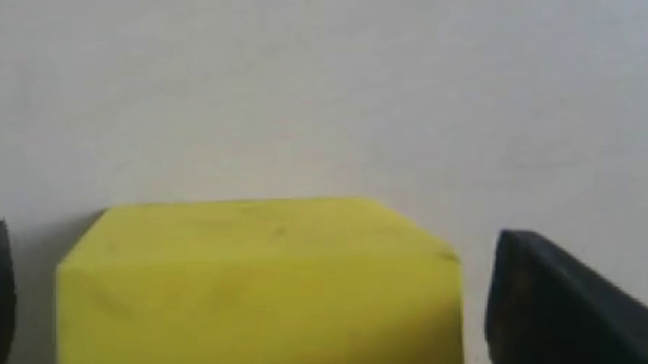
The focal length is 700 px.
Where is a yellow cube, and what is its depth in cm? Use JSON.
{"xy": [247, 333], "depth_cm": 10.0}
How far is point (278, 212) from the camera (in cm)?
14.3
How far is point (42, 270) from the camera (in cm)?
15.7
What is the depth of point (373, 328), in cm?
10.1
